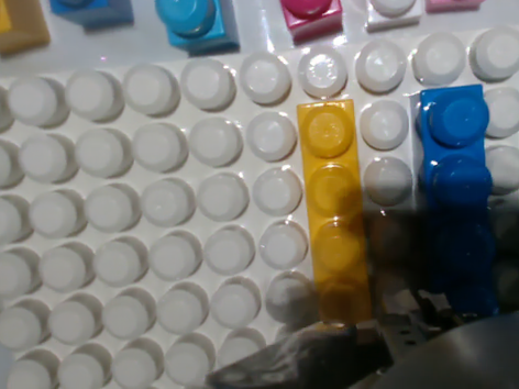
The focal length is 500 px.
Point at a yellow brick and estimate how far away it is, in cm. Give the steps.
Pixel: (327, 118)
Opposite edges: (307, 215), (362, 210)
Size in the image = sqrt((362 - 307)^2 + (215 - 210)^2) = 55 px
True size: about 3.1 cm
Distance = focal length * true size / size in the image = 500 * 3.1 / 55 = 28.2 cm
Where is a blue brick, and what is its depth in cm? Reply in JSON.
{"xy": [195, 14], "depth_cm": 25.0}
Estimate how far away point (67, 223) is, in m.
0.281
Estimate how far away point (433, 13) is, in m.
0.300
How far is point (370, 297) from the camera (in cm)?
28.5
